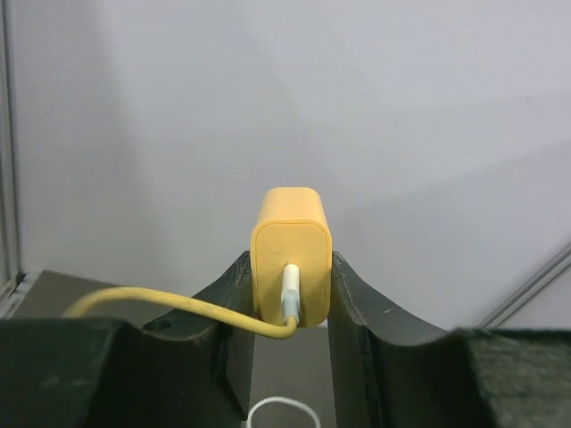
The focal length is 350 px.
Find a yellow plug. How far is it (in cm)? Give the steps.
Pixel: (290, 235)
Edges: (251, 257), (331, 257)
Size in the image = 331 - 251 = 80 px
Actual size: about 2.8 cm
Distance = focal length * actual size / size in the image = 350 * 2.8 / 80 = 12.2 cm
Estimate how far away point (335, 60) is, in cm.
54.3
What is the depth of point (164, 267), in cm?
79.1
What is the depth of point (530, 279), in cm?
89.6
